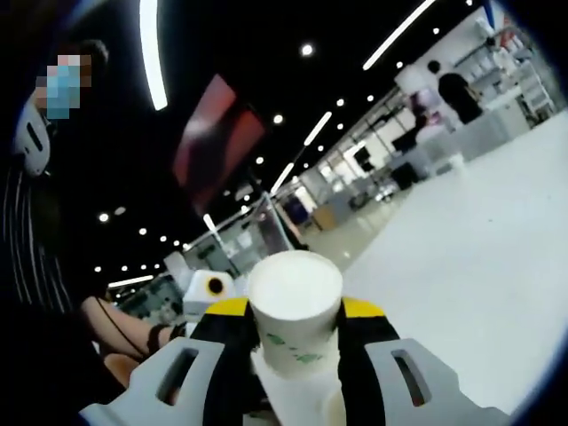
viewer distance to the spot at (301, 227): 19.4ft.
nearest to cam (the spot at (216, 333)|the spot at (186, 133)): The spot at (216, 333).
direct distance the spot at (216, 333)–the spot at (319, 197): 19.0ft.
